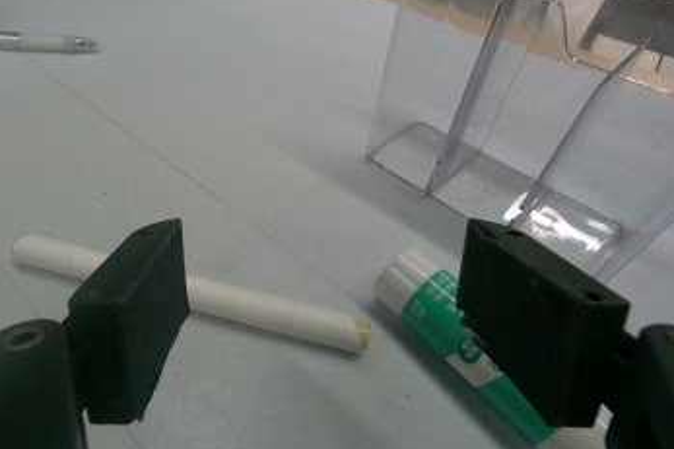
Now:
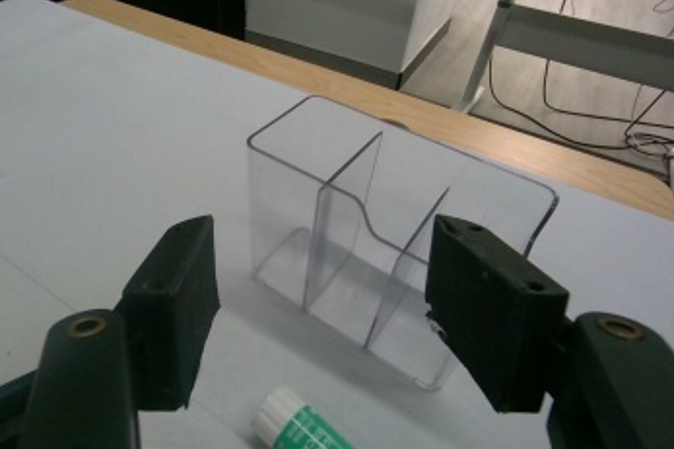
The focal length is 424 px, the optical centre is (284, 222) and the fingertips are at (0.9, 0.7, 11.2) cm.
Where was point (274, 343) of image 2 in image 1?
[392, 222]
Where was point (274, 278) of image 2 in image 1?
[392, 163]
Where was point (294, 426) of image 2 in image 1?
[431, 287]
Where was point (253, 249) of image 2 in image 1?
[370, 137]
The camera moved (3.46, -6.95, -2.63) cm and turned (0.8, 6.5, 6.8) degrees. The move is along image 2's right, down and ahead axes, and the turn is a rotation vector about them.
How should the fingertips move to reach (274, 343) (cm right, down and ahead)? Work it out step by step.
Same point in image 1: (392, 222)
Lens distortion: small
Without the rotation = (392, 222) rotated by (-0.8, -6.5, -6.8) degrees = (342, 218)
Parallax in y = 218 - 343 = -125 px
Pixels from centre = 218 - 222 = -4 px
Depth = (focal length × move down - pixels from centre × move ahead) / parallax = (424 × (-6.95) - (-4) × (-2.63)) / (-125) = (-2946.8 - 10.52) / (-125) = -2957.32 / (-125) = 23.7 cm
Right of the camera = (x - centre x) × depth / focal length = (274 - 284) × 23.7 / 424 = -0.6 cm
Down from the camera = (y - centre y) × depth / focal length = (343 - 222) × 23.7 / 424 = 6.8 cm
Offset = (right, down, depth) - fingertips = (-0.6, 6.8, 23.7) - (0.9, 0.7, 11.2) = (-1.5, 6.1, 12.5) cm
Between the fingers? no
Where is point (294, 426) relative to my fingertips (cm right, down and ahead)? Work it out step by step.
Same point in image 1: (431, 287)
Lens distortion: small
Without the rotation = (431, 287) rotated by (-0.8, -6.5, -6.8) degrees = (386, 276)
Parallax in y = 276 - 426 = -150 px
Pixels from centre = 276 - 222 = 54 px
Depth = (focal length × move down - pixels from centre × move ahead) / parallax = (424 × (-6.95) - 54 × (-2.63)) / (-150) = (-2946.8 - (-142.02)) / (-150) = -2804.78 / (-150) = 18.7 cm
Right of the camera = (x - centre x) × depth / focal length = (294 - 284) × 18.7 / 424 = 0.4 cm
Down from the camera = (y - centre y) × depth / focal length = (426 - 222) × 18.7 / 424 = 9.0 cm
Offset = (right, down, depth) - fingertips = (0.4, 9.0, 18.7) - (0.9, 0.7, 11.2) = (-0.5, 8.3, 7.5) cm
Between the fingers? no
